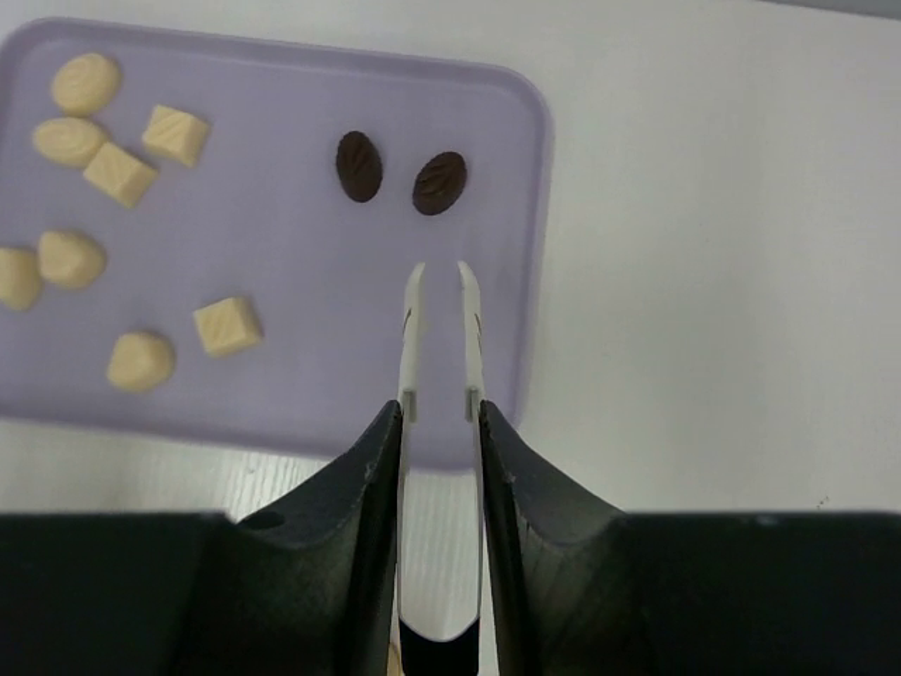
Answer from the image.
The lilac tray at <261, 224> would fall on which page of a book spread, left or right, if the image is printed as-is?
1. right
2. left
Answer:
2
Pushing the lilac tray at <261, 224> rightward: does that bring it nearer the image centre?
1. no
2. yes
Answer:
2
